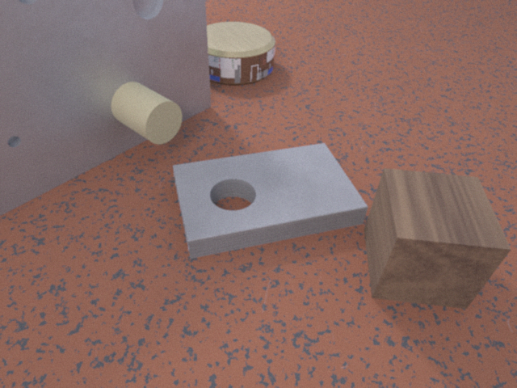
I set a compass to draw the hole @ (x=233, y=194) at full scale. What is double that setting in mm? Approximately 30 millimeters
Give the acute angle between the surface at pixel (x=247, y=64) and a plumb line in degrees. Approximately 0°
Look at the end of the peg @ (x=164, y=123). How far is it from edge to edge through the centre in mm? Approximately 32 millimeters
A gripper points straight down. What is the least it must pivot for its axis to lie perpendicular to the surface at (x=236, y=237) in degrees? Approximately 90°
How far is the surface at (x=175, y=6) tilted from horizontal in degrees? Approximately 90°
